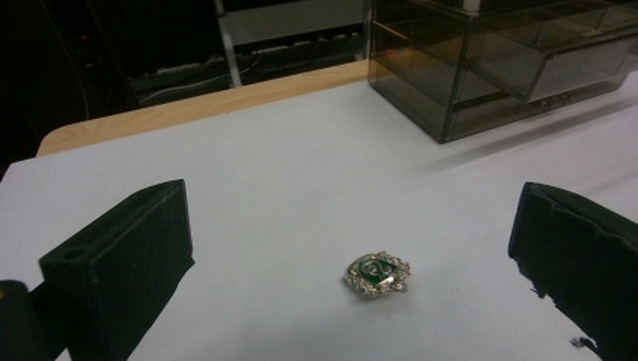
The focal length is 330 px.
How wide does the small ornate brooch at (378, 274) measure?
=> Just about 3.7 centimetres.
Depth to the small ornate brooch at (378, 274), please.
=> Approximately 18.8 centimetres.
